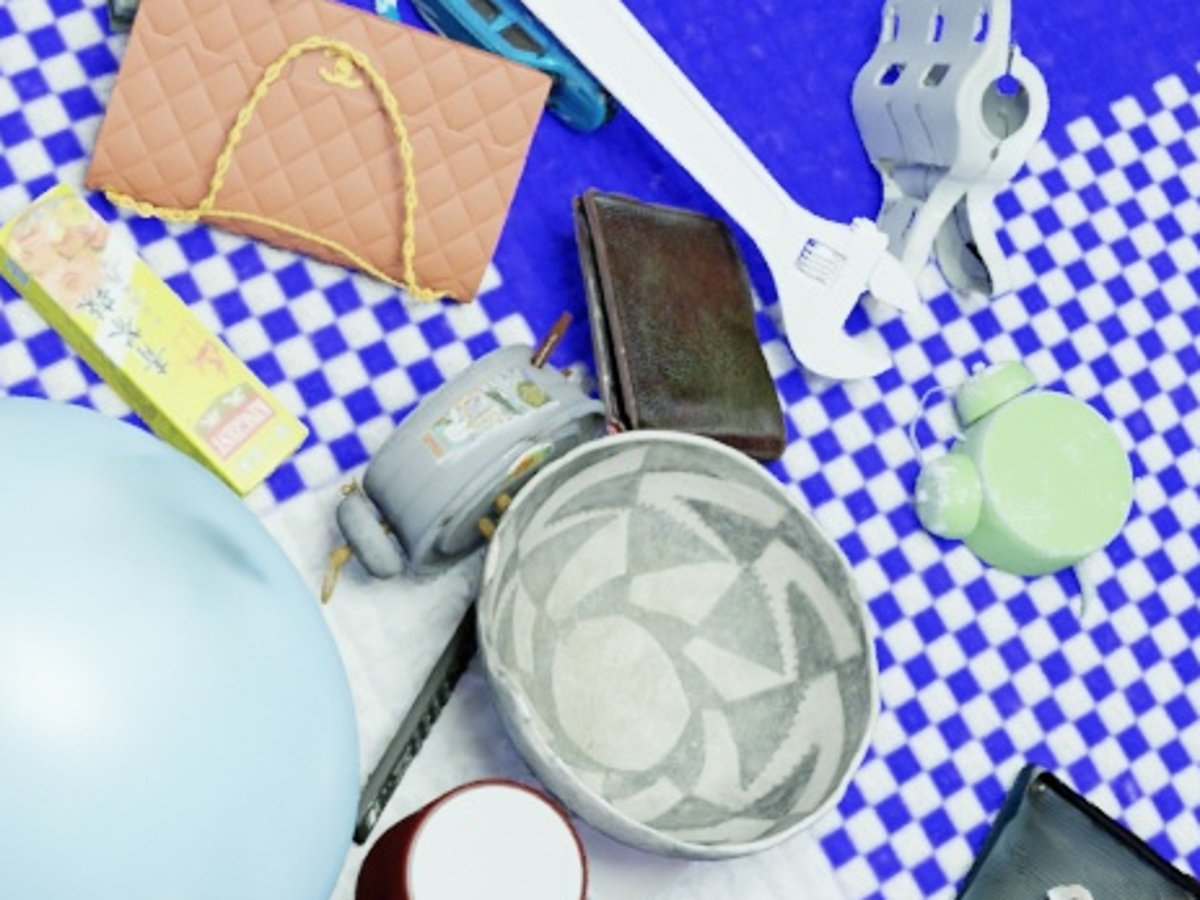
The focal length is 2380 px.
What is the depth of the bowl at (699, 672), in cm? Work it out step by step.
Opposite edges: (675, 432), (675, 857)
Real size ≈ 17.4 cm
Size in the image = 857 - 432 = 425 px
Distance from the camera = focal length · real size / size in the image = 2380 · 17.4 / 425 = 97.4 cm
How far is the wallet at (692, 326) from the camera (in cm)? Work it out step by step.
Opposite edges: (581, 194), (777, 459)
Real size ≈ 14.6 cm
Size in the image = √((777 - 581)² + (459 - 194)²) = 330 px
Distance from the camera = focal length · real size / size in the image = 2380 · 14.6 / 330 = 105.3 cm
